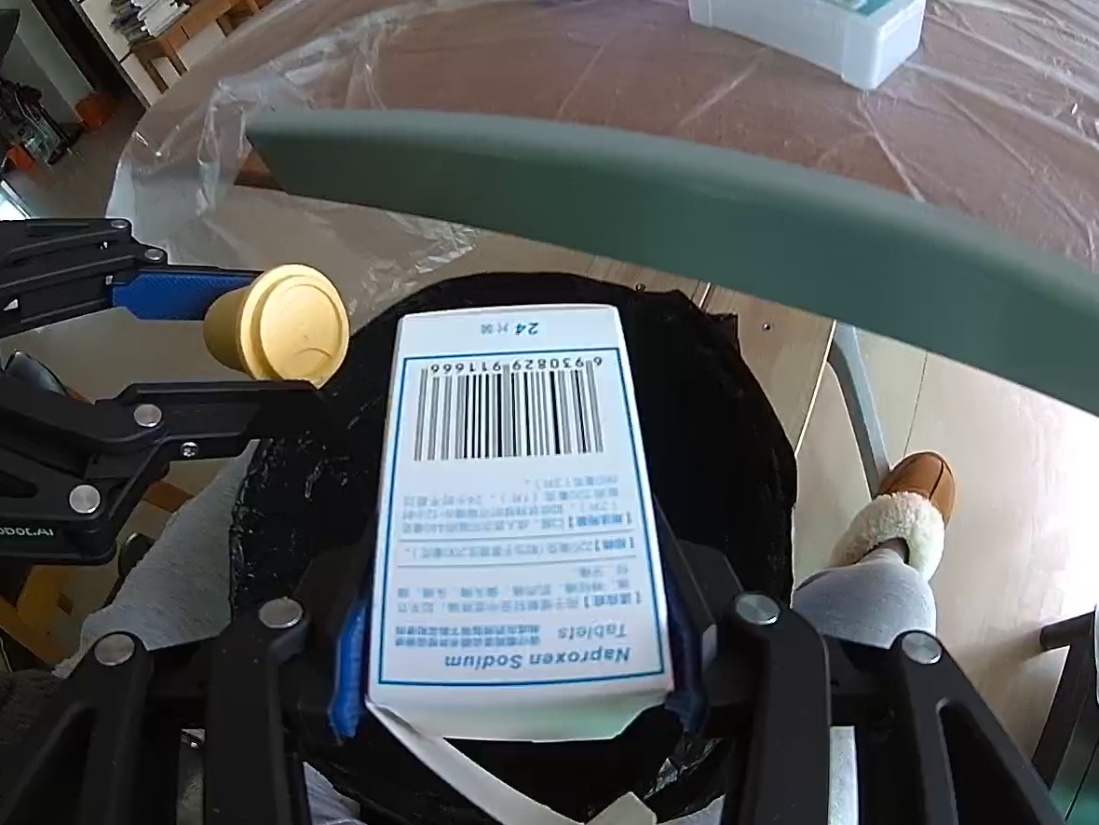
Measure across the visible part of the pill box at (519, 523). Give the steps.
Real size: about 4.5 cm
Edges: (376, 523), (656, 523)
Apparent size = 656 - 376 = 280 px
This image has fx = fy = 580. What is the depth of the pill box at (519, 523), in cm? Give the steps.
Depth = focal length * real size / apparent size = 580 * 4.5 / 280 = 9.3 cm
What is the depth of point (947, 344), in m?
0.11
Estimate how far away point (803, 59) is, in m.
0.16
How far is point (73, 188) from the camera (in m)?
2.32
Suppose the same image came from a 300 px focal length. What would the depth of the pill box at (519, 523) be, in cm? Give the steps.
Depth = focal length * real size / apparent size = 300 * 4.5 / 280 = 4.8 cm
